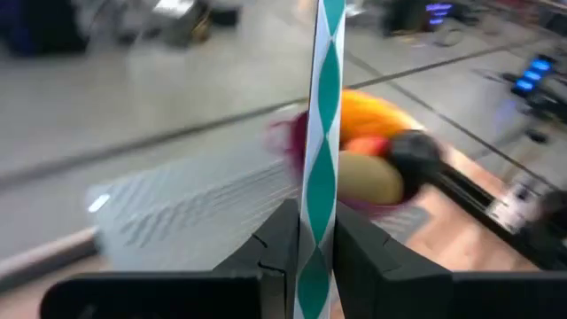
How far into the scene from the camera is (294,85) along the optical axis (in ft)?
8.37

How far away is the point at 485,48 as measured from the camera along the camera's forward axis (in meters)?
4.24

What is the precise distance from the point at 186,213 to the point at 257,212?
0.07 metres

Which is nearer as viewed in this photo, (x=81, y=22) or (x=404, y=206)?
(x=404, y=206)

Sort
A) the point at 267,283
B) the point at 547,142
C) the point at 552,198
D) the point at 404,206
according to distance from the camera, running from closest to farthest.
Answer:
the point at 267,283 → the point at 404,206 → the point at 552,198 → the point at 547,142

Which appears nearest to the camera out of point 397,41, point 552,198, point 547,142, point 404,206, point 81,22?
point 404,206

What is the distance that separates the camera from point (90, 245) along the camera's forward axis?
1.219 ft

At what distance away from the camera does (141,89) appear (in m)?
2.06

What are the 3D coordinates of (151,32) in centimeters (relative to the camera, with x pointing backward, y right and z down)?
(-272.1, -128.2, -124.1)

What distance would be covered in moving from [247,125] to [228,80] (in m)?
0.60

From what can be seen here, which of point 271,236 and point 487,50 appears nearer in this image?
point 271,236

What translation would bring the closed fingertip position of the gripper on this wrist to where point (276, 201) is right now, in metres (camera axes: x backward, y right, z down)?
(-0.206, -0.020, 0.024)

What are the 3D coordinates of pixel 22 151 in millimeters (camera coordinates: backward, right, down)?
(-1468, -1363, -53)

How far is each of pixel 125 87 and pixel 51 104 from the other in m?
0.45

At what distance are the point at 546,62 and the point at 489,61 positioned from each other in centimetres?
83.4

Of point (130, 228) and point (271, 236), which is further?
point (130, 228)

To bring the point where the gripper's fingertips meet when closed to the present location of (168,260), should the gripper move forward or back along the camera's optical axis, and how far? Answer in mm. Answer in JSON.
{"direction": "forward", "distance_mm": 137}

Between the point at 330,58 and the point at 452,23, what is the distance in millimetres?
5717

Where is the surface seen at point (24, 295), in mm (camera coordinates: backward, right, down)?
(-321, -295, 151)

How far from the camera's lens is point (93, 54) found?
7.359 feet

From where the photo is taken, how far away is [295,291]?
8.4cm

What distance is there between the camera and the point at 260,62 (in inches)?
107.53

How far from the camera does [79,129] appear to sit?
165.6cm

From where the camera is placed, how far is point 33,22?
6.055 feet

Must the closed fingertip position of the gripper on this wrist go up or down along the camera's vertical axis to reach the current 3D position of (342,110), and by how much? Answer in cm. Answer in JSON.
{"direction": "up", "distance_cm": 7.2}

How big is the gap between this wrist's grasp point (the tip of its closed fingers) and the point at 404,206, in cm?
17.5

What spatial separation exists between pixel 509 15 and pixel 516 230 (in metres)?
5.17
